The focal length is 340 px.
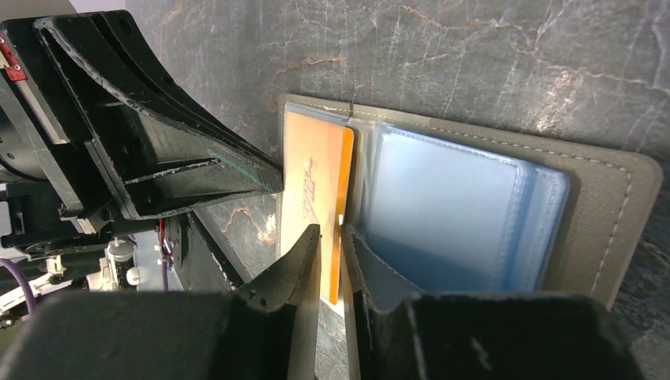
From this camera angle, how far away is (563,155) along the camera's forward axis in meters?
0.09

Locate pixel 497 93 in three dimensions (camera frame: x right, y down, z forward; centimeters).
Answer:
(4.8, -2.9, 9.9)

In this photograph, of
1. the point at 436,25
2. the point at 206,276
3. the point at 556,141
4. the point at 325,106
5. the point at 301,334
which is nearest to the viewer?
the point at 301,334

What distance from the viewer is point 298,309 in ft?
0.20

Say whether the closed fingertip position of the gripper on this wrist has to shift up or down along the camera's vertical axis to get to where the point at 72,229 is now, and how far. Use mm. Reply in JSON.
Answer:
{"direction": "down", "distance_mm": 23}

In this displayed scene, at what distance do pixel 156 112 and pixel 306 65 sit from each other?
76mm

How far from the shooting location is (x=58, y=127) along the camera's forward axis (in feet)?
0.49

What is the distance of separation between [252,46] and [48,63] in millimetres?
105

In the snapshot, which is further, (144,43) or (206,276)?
(206,276)

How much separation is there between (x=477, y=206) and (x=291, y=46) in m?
0.13

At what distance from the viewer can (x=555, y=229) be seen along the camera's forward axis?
8.9cm

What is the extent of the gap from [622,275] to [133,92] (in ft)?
0.63

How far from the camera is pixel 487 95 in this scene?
0.10 metres

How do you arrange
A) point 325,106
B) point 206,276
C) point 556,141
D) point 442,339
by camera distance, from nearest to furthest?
point 442,339 → point 556,141 → point 325,106 → point 206,276

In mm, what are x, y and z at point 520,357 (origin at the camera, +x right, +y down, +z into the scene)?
(17, 15, 30)

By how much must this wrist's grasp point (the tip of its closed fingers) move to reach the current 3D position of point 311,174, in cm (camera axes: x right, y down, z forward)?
(-0.9, -2.5, 1.7)

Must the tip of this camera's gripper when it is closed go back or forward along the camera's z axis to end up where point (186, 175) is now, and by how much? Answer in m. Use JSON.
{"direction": "forward", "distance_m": 0.034}

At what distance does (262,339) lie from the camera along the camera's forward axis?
0.04m

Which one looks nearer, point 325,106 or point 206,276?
point 325,106

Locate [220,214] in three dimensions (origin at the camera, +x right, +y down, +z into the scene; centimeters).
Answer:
(-10.0, 2.0, 30.0)

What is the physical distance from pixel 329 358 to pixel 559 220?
14.7cm

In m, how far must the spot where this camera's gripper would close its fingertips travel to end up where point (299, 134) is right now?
0.06

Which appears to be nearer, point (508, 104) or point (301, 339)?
point (301, 339)

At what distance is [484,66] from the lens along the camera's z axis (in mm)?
101

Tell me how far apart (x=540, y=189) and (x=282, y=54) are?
14.8 centimetres

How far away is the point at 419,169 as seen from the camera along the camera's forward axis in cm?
11.9

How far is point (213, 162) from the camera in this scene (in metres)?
0.18
